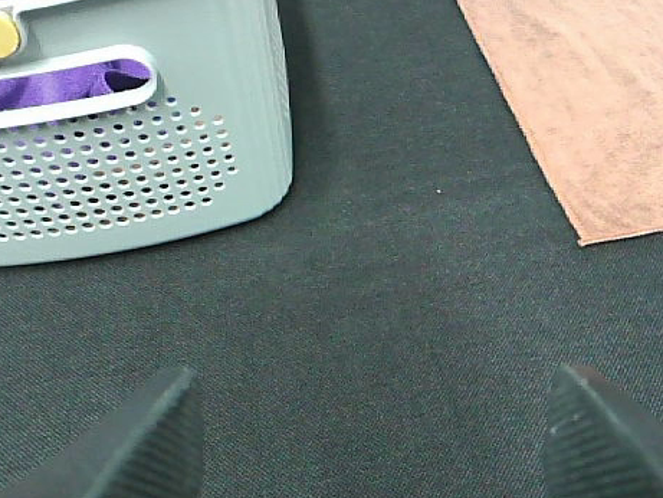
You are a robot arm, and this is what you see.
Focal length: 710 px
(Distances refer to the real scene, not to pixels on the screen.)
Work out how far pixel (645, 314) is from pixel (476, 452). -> About 13.5 cm.
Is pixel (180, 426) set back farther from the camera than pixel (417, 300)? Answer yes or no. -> No.
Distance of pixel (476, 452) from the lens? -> About 36.8 cm.
